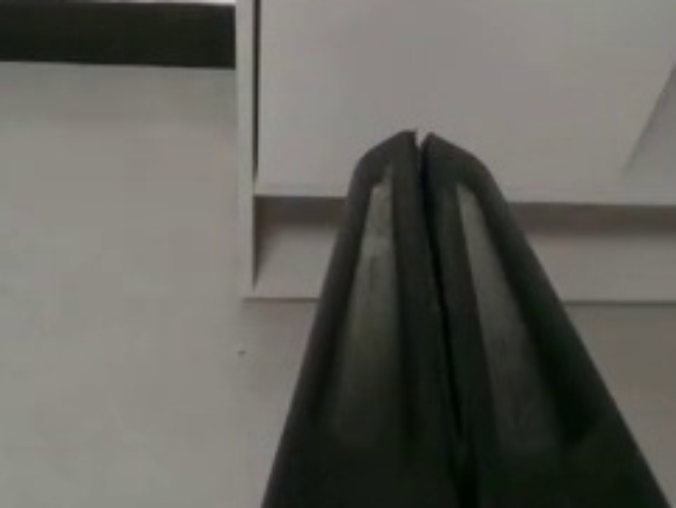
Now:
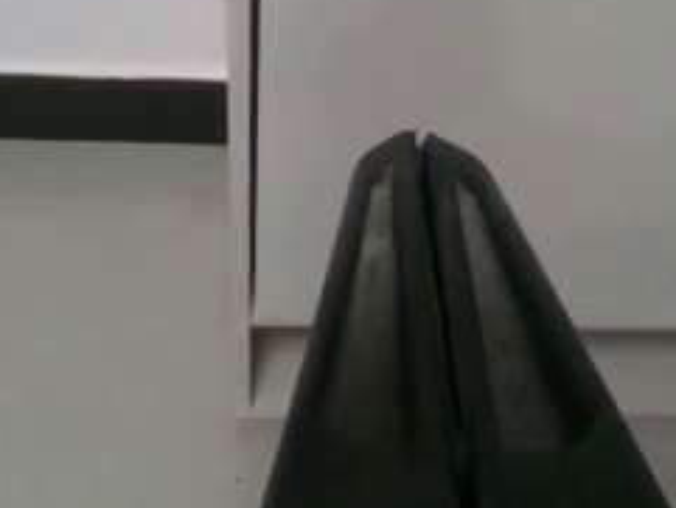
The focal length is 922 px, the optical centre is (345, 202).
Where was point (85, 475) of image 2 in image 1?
[106, 347]
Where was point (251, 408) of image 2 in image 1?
[254, 288]
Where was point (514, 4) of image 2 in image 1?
out of view
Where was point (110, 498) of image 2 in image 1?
[129, 366]
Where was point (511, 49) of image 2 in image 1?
out of view
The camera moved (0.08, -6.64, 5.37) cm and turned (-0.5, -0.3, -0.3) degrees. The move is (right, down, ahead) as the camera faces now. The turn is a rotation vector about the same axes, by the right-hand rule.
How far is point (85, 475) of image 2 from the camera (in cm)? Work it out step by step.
Match in image 1: (106, 347)
Lens distortion: small
Corrected for the turn = (106, 347) rotated by (0.5, 0.3, 0.3) degrees = (111, 337)
Disparity in y = 337 − 475 = -138 px
Pixels from centre = 337 − 202 = 135 px
Depth = (focal length × move down − pixels from centre × move ahead) ÷ disparity = (922 × (-6.64) − 135 × 5.37) ÷ (-138) = (-6122.08 − 724.95) ÷ (-138) = -6847.03 ÷ (-138) = 49.6 cm
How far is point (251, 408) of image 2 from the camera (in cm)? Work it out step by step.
Match in image 1: (254, 288)
Lens distortion: small
Corrected for the turn = (254, 288) rotated by (0.5, 0.3, 0.3) degrees = (259, 279)
Disparity in y = 279 − 408 = -129 px
Pixels from centre = 279 − 202 = 77 px
Depth = (focal length × move down − pixels from centre × move ahead) ÷ disparity = (922 × (-6.64) − 77 × 5.37) ÷ (-129) = (-6122.08 − 413.49) ÷ (-129) = -6535.57 ÷ (-129) = 50.7 cm
